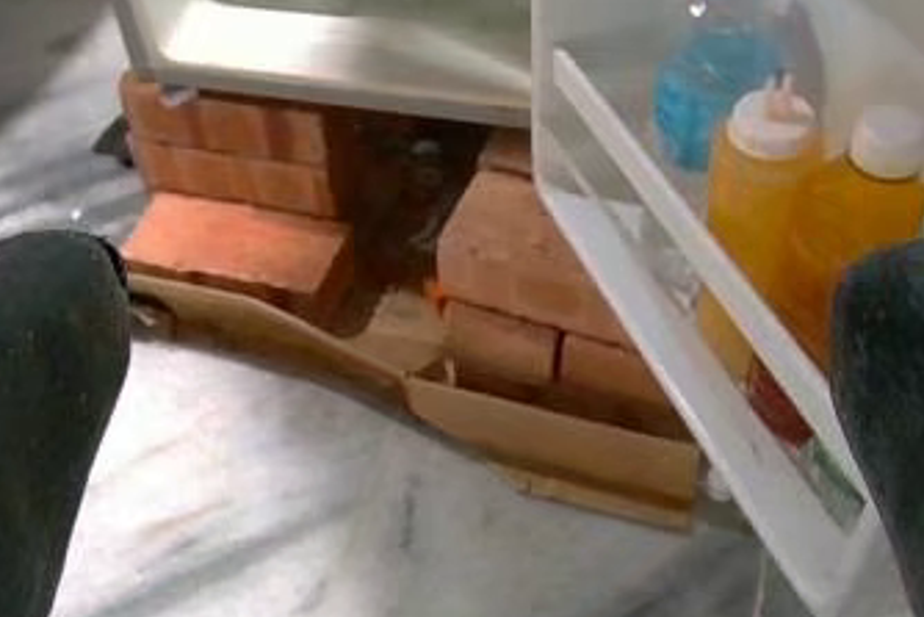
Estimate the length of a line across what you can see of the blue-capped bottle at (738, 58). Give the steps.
Physical size ≈ 5.1 cm
Edge pixels: (680, 42), (779, 70)
Size in pixels = √((779 − 680)² + (70 − 42)²) = 103 px
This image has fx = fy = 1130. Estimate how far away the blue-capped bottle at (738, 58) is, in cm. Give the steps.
Depth = focal length × physical size ÷ size in pixels = 1130 × 5.1 ÷ 103 = 56.0 cm
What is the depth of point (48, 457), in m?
0.08
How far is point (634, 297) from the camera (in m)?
0.65
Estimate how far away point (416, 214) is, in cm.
107.8
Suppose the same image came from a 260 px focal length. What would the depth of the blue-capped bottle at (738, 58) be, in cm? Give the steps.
Depth = focal length × physical size ÷ size in pixels = 260 × 5.1 ÷ 103 = 12.9 cm
